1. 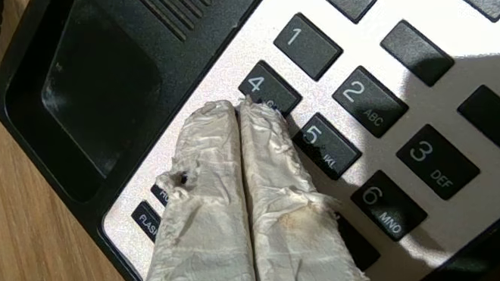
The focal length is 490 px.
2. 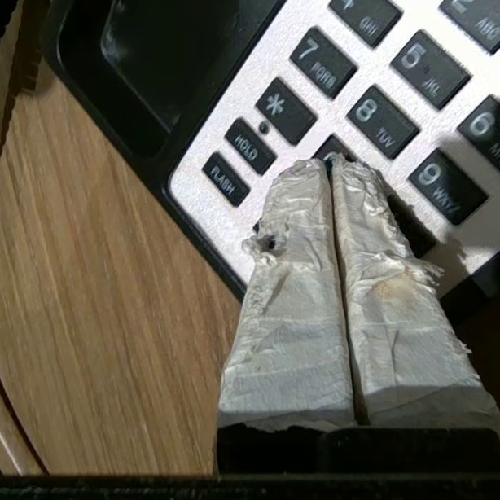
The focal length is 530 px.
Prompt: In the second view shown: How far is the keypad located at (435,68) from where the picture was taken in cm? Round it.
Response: 11

